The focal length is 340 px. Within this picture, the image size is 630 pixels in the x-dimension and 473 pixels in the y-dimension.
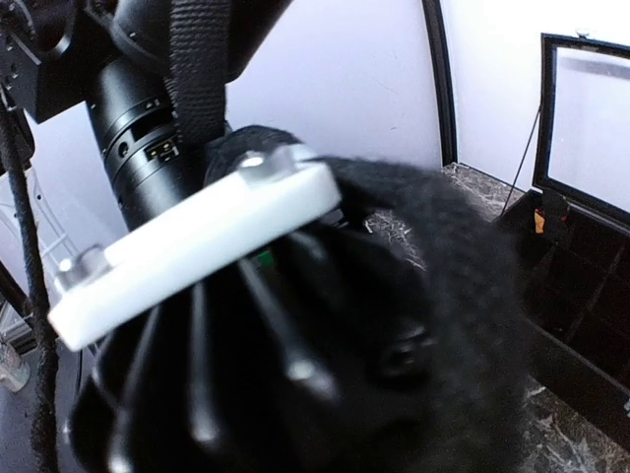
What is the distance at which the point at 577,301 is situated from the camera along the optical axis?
0.309 m

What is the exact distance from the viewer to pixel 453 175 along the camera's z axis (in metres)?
0.691

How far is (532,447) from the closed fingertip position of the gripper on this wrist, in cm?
31.5

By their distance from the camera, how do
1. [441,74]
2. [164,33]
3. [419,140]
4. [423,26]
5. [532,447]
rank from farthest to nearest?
[419,140] > [441,74] > [423,26] > [532,447] > [164,33]

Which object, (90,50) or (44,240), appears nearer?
(90,50)

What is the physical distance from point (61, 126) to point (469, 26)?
30.35 inches

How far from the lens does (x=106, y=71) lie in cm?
10.7

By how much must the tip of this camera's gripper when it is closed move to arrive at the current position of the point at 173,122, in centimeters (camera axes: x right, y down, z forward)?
(-4.7, -9.2, 1.5)

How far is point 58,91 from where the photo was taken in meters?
0.104

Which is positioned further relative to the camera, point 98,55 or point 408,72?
point 408,72

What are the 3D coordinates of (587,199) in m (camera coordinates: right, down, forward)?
(0.419, -0.056, 0.380)

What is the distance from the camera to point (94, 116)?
11.2 cm

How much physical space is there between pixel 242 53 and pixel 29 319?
71.8 cm

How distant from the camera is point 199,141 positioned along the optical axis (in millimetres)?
106

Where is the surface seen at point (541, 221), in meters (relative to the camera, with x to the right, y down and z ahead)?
(0.337, -0.023, 0.401)

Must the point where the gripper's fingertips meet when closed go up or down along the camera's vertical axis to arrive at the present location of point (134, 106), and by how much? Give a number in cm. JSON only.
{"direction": "up", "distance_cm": 9.9}

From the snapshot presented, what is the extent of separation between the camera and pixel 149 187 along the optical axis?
101 mm

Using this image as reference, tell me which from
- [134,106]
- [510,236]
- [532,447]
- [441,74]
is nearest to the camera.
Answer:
[134,106]

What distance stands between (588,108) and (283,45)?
506 mm

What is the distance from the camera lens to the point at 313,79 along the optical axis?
575 mm

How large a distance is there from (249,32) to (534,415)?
40.4cm

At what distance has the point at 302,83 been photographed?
570 mm

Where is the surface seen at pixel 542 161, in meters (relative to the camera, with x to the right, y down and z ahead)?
(0.366, -0.117, 0.423)

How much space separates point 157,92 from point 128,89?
1.2 centimetres

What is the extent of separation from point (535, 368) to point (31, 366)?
0.841 meters

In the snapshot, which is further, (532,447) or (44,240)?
(44,240)

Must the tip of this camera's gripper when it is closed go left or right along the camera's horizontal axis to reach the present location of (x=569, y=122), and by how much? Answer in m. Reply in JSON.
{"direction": "right", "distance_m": 0.391}
